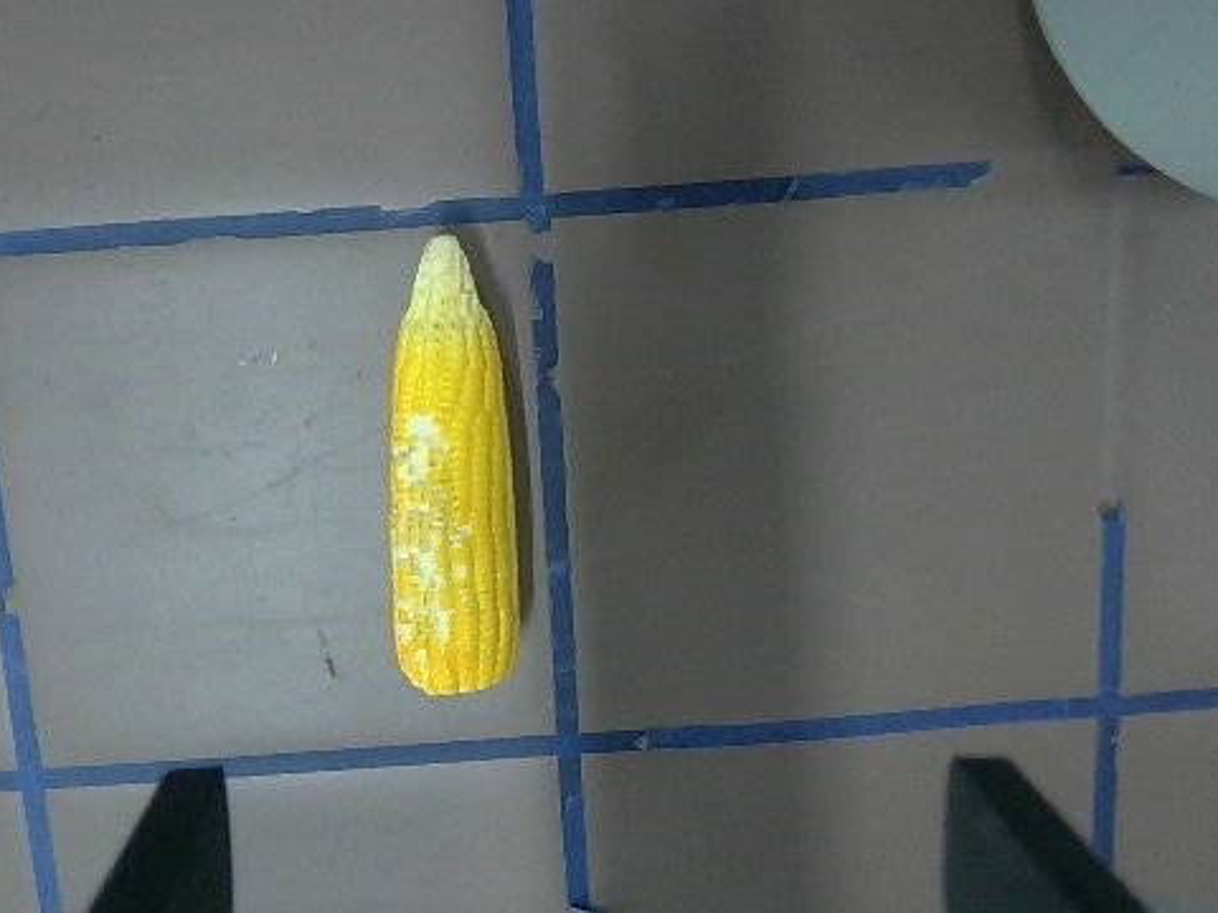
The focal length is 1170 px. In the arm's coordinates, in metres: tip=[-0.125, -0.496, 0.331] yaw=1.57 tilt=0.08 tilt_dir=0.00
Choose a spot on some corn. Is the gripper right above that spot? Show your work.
Corn: at (455, 549)
Where the gripper would land: (515, 356)
Error right in the image: about -0.026 m
Error up in the image: about -0.070 m
Image right, in the arm's axes = (cos(yaw), sin(yaw)) = (cos(1.57), sin(1.57)) = (0.001, 1.000)
Image up, in the arm's axes = (-sin(yaw), cos(yaw)) = (-1.000, 0.001)
Move = error right * image right + error up * image up = -0.026 * (0.001, 1.000) + (-0.070) * (-1.000, 0.001) = (0.070, -0.026) m
Goal = tip + move = (-0.125, -0.496) + (0.070, -0.026) = (-0.055, -0.522) m
Length of the move = sqrt(0.070^2 + (-0.026)^2) = 0.075 m
Lined up (within 0.02 m)? 0.075 >= 0.02, so no
